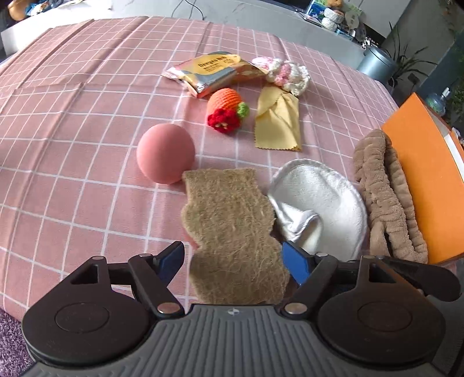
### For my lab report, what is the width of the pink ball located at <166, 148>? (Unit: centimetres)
About 5.3 centimetres.

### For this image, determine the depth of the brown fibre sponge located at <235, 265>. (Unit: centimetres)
About 15.0 centimetres.

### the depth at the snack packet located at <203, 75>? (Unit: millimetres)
About 246 millimetres.

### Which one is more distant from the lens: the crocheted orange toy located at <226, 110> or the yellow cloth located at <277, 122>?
The yellow cloth.

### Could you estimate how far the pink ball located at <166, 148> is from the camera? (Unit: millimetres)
About 168 millimetres.

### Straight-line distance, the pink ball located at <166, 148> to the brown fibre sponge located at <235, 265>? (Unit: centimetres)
About 10.6 centimetres.

